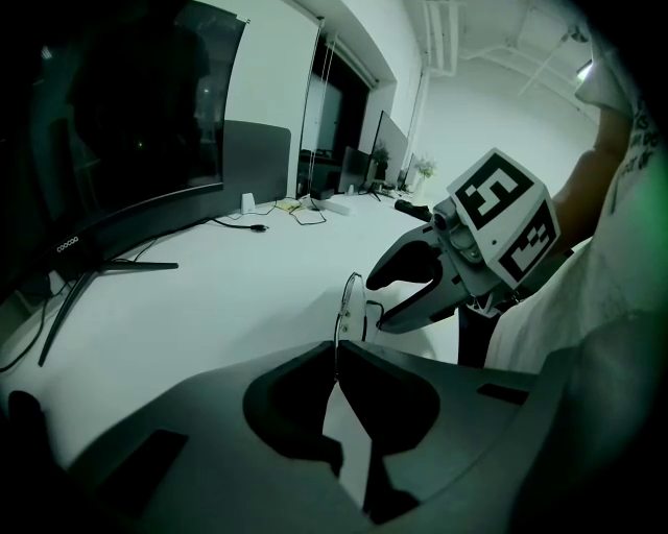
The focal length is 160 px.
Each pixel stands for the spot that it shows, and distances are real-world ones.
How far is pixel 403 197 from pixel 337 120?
931 mm

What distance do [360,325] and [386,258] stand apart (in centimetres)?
10.0

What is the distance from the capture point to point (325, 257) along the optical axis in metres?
0.325

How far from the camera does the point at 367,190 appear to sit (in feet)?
3.474

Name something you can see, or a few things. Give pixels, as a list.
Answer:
- glasses (349,306)

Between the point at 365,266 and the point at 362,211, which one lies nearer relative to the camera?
the point at 365,266

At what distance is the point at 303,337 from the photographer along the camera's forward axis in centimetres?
18.2

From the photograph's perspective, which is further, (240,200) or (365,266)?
(240,200)

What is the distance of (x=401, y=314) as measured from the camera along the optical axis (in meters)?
0.142

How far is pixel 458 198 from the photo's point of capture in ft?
0.370

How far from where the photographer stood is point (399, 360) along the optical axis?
6.9 cm

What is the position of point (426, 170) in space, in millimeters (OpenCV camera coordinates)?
(647, -696, 937)

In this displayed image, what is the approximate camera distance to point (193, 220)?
1.056 ft

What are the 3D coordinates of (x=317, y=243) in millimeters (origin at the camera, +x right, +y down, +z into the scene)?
(-43, -56, 363)

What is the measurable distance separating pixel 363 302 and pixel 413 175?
6.738 feet

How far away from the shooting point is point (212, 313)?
0.175 metres

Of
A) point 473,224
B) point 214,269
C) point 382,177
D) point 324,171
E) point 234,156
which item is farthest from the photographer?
point 324,171

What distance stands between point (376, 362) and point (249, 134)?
20.88 inches
